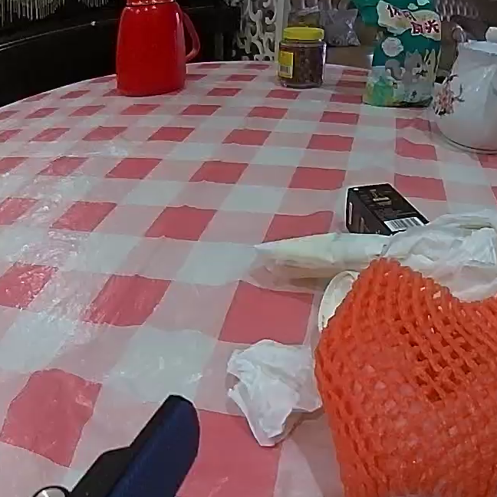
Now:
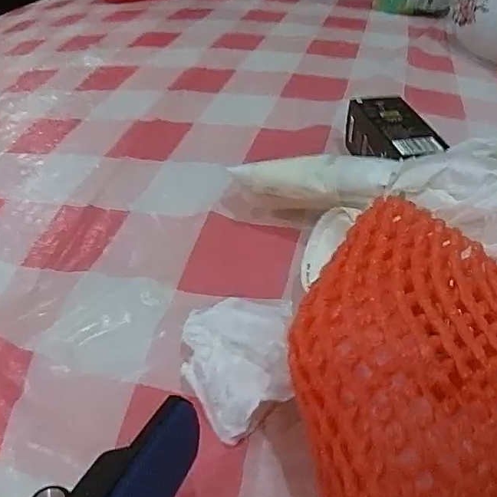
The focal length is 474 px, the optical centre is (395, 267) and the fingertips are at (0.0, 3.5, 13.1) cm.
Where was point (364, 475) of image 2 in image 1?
[372, 441]
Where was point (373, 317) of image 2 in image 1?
[373, 335]
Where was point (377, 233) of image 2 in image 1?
[374, 283]
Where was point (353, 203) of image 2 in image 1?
[355, 269]
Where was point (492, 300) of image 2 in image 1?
[455, 324]
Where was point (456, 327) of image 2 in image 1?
[430, 341]
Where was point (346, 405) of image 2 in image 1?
[357, 393]
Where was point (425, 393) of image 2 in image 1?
[410, 382]
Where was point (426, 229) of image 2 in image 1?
[407, 279]
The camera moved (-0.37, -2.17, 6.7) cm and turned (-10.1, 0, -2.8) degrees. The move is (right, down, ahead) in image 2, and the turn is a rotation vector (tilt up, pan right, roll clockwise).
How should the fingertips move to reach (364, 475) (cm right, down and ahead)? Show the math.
Match in image 1: (372, 441)
Lens distortion: large, but it mostly cancels out here
Corrected for the turn = (372, 441) rotated by (10.1, 0, 2.8) degrees = (367, 350)
Shift in y = 350 - 475 = -125 px
Pixels from centre = 350 - 267 = 83 px
Depth = (focal length * move down - pixels from centre * move ahead) / shift = (474 * (-2.17) - 83 * 6.7) / (-125) = (-1028.58 - 556.1) / (-125) = -1584.68 / (-125) = 12.7 cm
Right of the camera: about -0.9 cm
Down from the camera: about 6.0 cm
Offset = (right, down, depth) - fingertips = (-0.9, 6.0, 12.7) - (0.0, 3.5, 13.1) = (-0.9, 2.5, -0.4) cm
Is that point where the fingertips would close? no
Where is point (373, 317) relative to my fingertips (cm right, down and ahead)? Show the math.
Match in image 1: (373, 335)
Lens distortion: small
Corrected for the turn = (373, 335) rotated by (10.1, 0, 2.8) degrees = (372, 250)
Shift in y = 250 - 317 = -67 px
Pixels from centre = 250 - 267 = -17 px
Depth = (focal length * move down - pixels from centre * move ahead) / shift = (474 * (-2.17) - (-17) * 6.7) / (-67) = (-1028.58 - (-113.9)) / (-67) = -914.68 / (-67) = 13.7 cm
Right of the camera = (x - centre x) * depth / focal length = (373 - 395) * 13.7 / 474 = -0.6 cm
Down from the camera = (y - centre y) * depth / focal length = (317 - 267) * 13.7 / 474 = 1.4 cm
Offset = (right, down, depth) - fingertips = (-0.6, 1.4, 13.7) - (0.0, 3.5, 13.1) = (-0.6, -2.1, 0.6) cm
Is that point where the fingertips would close? maybe
